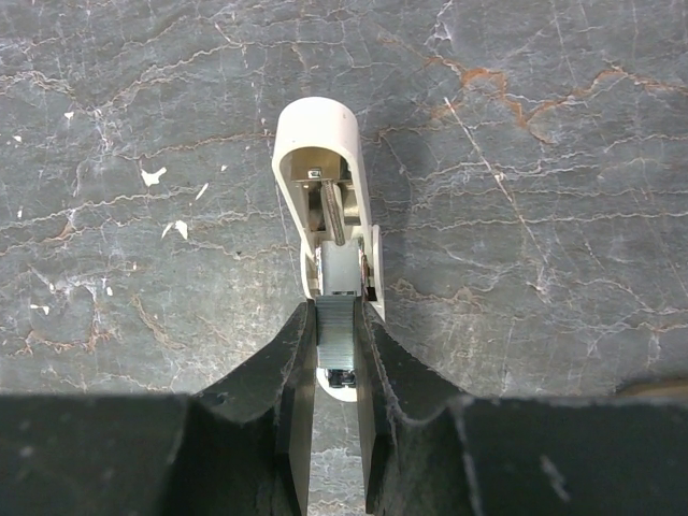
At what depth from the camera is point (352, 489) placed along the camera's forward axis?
0.606ft

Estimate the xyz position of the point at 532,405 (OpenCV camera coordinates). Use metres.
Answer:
(0.014, 0.011, 0.033)

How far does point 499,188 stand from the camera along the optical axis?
0.573 ft

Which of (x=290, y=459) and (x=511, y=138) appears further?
(x=511, y=138)

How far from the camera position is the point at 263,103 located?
0.185 metres

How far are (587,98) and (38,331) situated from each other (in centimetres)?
24.2

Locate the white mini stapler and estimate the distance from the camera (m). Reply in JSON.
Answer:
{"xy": [323, 161], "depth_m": 0.118}

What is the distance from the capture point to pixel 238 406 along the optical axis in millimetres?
70

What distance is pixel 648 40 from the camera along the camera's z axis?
0.167 m

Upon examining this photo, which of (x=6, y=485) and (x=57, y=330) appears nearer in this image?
(x=6, y=485)

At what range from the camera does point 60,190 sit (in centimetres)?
19.7

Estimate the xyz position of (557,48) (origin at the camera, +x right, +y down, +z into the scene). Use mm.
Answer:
(78, -77, 171)

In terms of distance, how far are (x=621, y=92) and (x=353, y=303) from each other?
0.409 ft

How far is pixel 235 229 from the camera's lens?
188 mm

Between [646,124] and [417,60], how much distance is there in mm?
86

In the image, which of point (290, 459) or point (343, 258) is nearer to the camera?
point (290, 459)

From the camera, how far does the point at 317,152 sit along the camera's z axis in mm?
117

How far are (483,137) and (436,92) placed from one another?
2.4 cm
